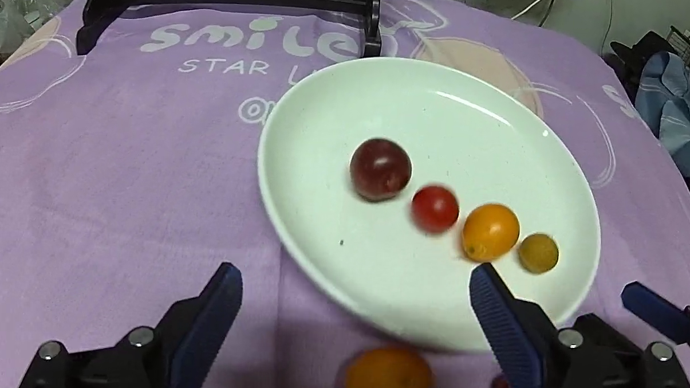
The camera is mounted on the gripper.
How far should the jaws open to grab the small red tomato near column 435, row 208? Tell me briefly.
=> Looks like 2.9 cm.
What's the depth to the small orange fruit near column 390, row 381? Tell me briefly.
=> Around 13.5 cm.
